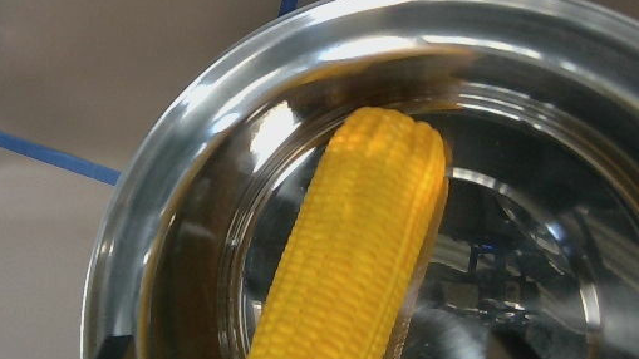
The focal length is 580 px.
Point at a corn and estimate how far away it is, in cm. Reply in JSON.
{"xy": [370, 206], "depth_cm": 22.6}
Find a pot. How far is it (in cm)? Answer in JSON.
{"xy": [535, 80], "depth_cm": 20.3}
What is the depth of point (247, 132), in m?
0.234
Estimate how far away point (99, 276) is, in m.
0.225
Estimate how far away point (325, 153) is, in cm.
23.9
